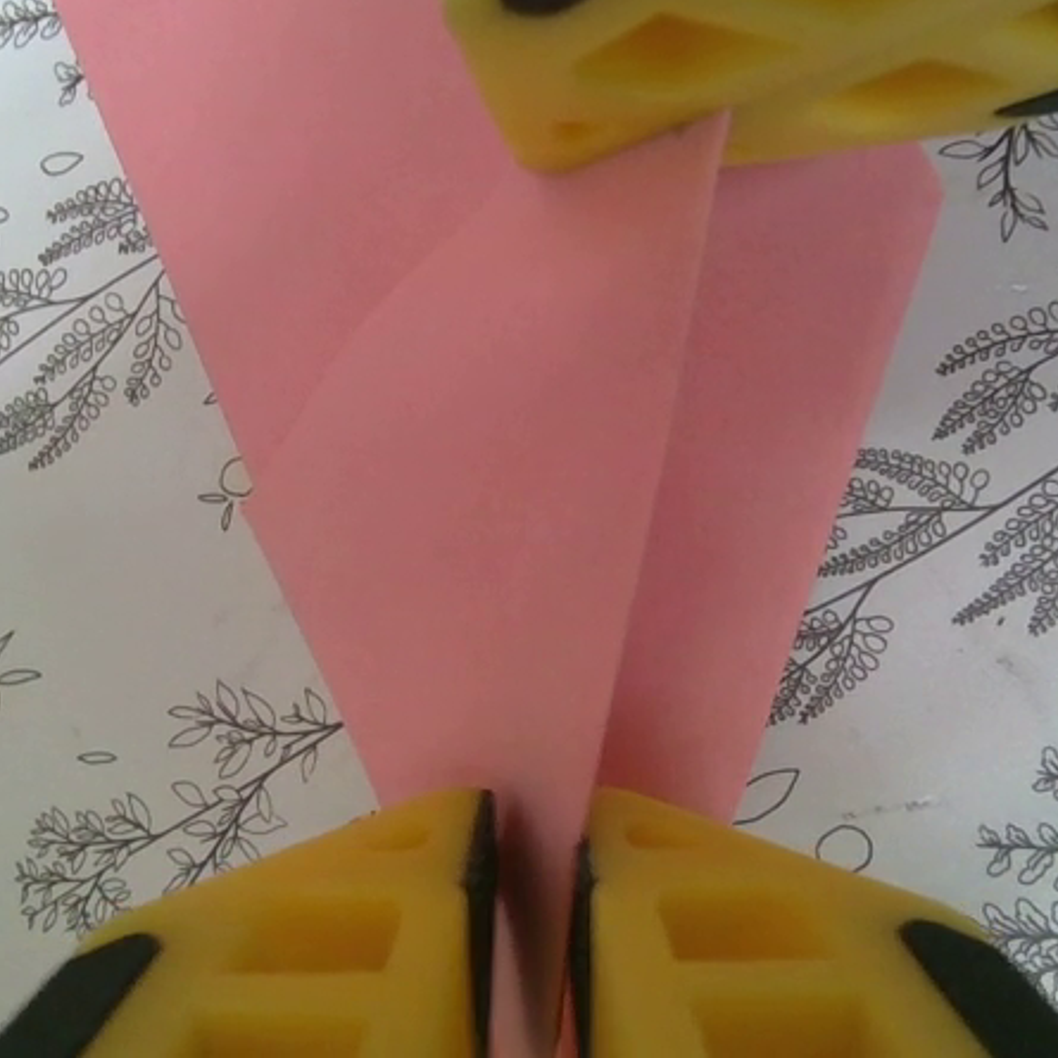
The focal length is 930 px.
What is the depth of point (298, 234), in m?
0.126
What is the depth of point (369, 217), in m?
0.122
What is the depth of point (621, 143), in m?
0.075
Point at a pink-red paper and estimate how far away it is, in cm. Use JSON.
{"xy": [543, 414], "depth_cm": 9.8}
